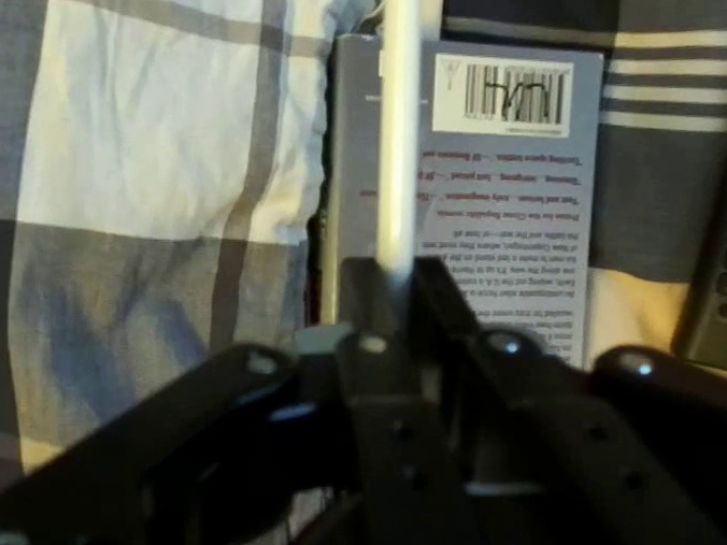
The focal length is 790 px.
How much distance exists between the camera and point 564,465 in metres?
0.097

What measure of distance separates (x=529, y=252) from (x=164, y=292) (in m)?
0.147

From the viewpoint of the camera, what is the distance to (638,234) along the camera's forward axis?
342 millimetres

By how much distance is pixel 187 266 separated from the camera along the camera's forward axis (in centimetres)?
27.0

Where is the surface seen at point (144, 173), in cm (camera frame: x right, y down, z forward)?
(-7.2, -3.2, 25.1)

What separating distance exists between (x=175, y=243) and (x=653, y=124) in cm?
20.1

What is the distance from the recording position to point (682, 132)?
336 mm

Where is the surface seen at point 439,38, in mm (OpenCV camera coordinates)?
(31, -98, 332)

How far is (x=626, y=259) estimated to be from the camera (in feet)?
1.128

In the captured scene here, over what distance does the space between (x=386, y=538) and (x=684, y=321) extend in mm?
288

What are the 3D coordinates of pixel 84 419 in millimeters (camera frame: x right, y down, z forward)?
(-88, 47, 242)

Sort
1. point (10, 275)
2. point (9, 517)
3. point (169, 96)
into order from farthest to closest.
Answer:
point (169, 96)
point (10, 275)
point (9, 517)

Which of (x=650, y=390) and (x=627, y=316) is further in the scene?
(x=627, y=316)

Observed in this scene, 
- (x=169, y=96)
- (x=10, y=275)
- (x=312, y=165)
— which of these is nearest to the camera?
(x=10, y=275)

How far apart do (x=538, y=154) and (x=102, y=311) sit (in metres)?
0.180

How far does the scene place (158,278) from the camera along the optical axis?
10.39 inches

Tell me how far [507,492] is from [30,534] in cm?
5.7

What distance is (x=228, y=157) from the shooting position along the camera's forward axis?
0.267 meters

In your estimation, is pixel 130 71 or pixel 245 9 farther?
pixel 245 9

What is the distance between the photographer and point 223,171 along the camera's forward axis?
0.875ft

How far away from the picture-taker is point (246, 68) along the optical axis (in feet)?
0.886

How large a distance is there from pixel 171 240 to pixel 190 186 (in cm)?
1.9

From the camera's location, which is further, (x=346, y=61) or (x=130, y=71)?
(x=346, y=61)
